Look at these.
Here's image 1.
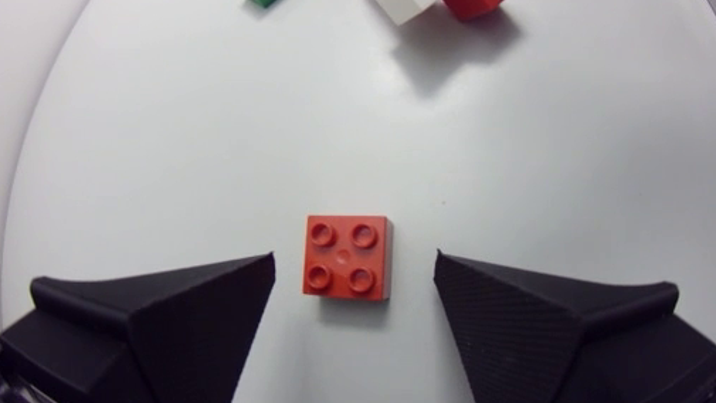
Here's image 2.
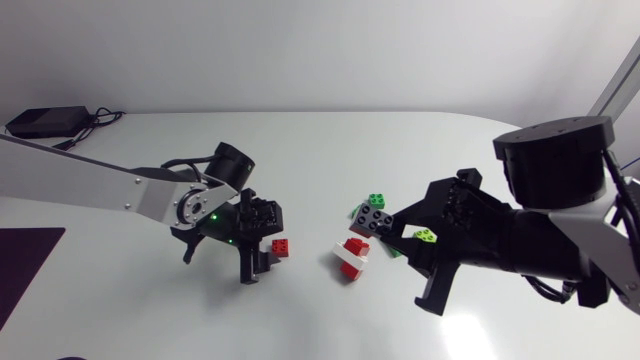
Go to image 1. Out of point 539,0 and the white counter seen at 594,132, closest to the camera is the white counter seen at 594,132.
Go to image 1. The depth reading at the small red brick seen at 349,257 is 11.8 cm.
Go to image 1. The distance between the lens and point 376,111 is 15.0 cm.
